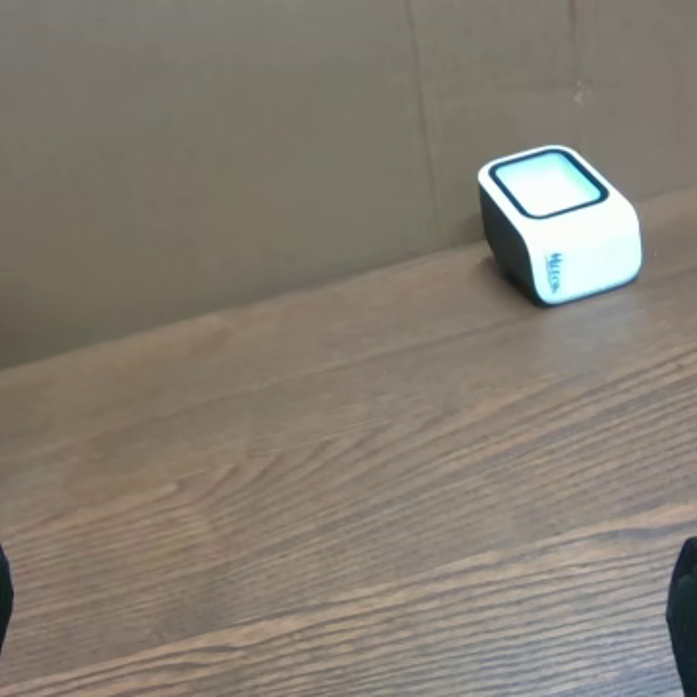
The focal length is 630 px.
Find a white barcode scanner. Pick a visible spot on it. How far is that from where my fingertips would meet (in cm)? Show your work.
Where the fingertips would meet: pixel (321, 573), depth: about 9.5 cm
White barcode scanner: pixel (560, 215), depth: about 47.7 cm
Ahead = object depth - fingertip depth = 47.7 - 9.5 = 38.2 cm
Right of the fingertips: about 17.8 cm
Down from the fingertips: about -13.6 cm
Straight-line distance = sqrt(ahead^2 + right^2 + down^2) = sqrt(38.2^2 + 17.8^2 + (-13.6)^2) = 44.3 cm
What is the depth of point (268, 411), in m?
0.46
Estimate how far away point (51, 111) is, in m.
0.55
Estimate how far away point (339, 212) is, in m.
0.61
